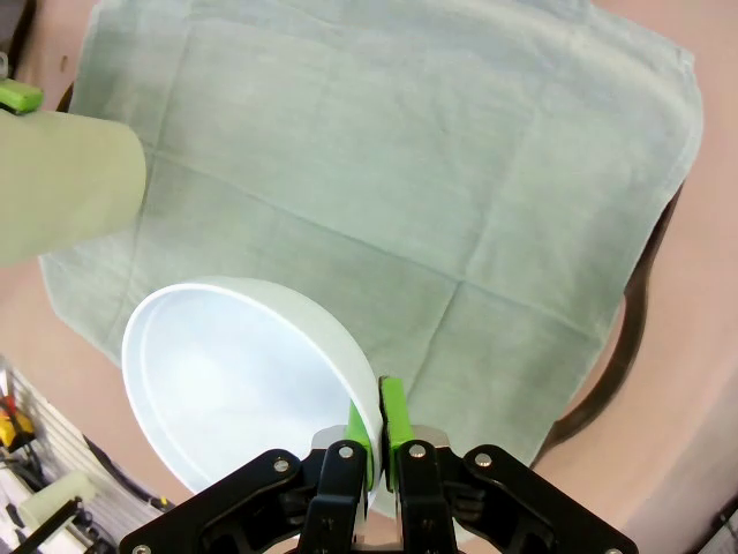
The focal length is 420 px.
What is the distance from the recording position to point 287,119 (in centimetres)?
22.5

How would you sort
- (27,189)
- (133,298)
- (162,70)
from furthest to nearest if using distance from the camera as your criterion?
1. (133,298)
2. (162,70)
3. (27,189)

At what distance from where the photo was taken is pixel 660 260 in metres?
0.203

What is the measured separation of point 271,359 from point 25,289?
0.370 metres

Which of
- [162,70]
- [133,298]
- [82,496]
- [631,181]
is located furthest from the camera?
[82,496]

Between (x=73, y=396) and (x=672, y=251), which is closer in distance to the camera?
(x=672, y=251)

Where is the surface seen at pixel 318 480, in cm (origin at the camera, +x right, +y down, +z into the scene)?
(-1.4, 4.7, 9.4)

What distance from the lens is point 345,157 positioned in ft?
0.735

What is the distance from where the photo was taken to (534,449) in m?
0.224

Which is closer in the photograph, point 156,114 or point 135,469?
point 156,114

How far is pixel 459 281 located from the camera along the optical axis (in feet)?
0.735

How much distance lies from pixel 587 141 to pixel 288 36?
175 millimetres

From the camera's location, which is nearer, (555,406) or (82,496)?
(555,406)

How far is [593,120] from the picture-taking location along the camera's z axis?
0.596ft

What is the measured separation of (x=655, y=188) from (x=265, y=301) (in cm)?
19.4

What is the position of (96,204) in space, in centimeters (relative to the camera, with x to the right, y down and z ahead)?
(-15.5, -4.5, 19.4)

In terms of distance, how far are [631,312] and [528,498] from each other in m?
0.142

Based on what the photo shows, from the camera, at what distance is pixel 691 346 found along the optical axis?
0.208m

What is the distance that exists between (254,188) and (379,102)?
9.0 centimetres

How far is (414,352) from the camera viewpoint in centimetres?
23.9

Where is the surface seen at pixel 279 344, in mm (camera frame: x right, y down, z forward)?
(-34, 21, 148)

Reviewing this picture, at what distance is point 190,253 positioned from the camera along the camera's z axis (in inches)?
10.25

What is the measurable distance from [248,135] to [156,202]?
0.086 meters
